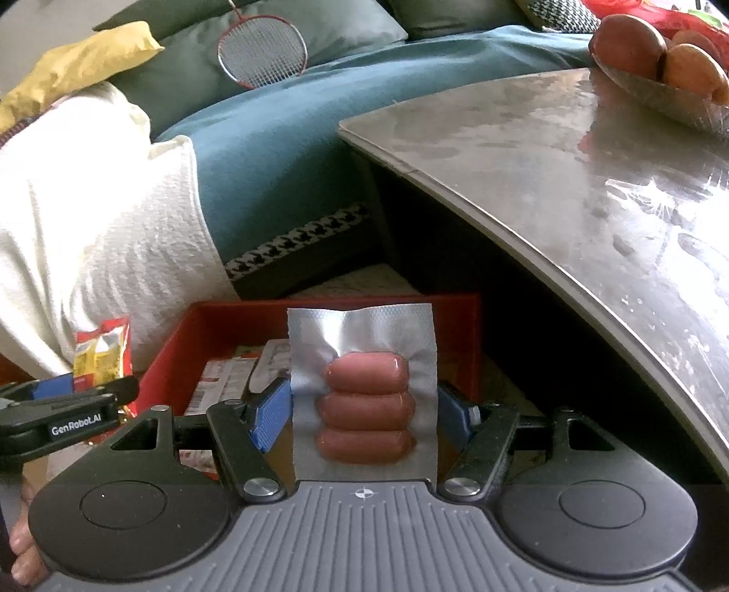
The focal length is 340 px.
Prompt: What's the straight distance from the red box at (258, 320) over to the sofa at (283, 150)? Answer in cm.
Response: 16.1

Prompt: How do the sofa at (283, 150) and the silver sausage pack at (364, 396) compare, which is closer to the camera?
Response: silver sausage pack

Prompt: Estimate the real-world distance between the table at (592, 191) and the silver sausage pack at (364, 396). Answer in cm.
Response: 15.3

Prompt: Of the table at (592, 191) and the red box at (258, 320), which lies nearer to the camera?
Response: table

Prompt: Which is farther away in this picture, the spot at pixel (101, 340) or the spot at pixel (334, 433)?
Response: spot at pixel (101, 340)

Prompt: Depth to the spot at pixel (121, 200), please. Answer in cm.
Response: 32.3

